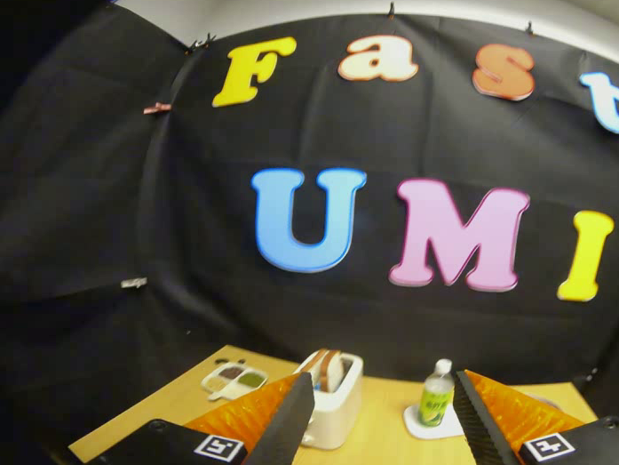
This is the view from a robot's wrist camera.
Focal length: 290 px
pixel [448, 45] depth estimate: 60 cm
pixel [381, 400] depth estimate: 59 cm
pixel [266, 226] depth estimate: 83 cm
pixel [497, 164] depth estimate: 59 cm
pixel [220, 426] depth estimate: 8 cm
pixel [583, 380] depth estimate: 49 cm
